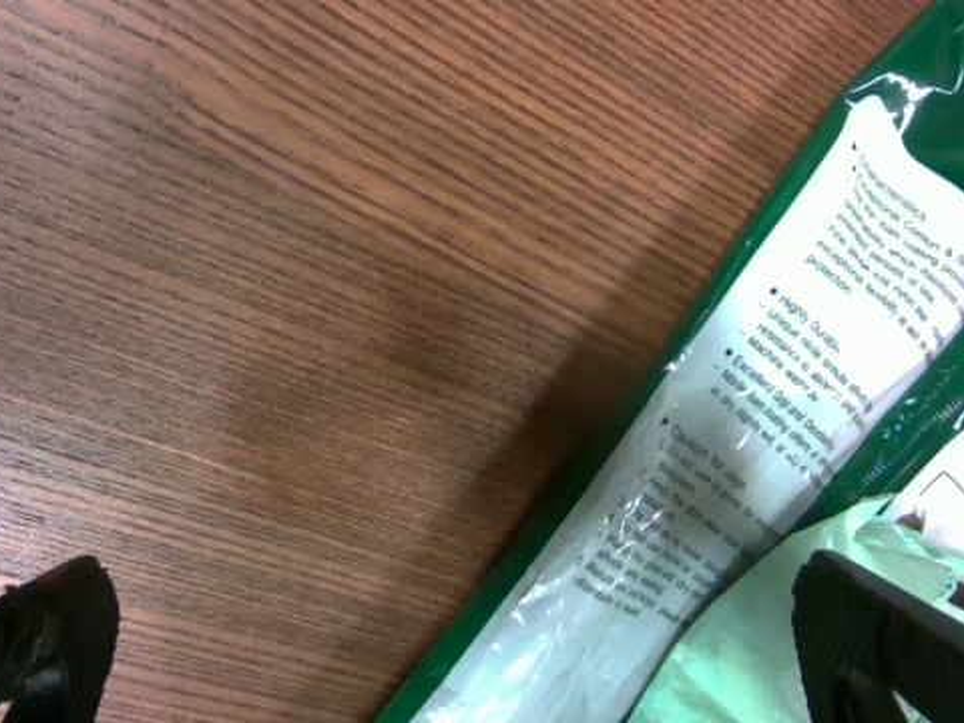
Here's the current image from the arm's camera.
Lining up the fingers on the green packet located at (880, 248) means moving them 95mm right and 32mm up.
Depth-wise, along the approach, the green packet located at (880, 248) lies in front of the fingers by 71mm.
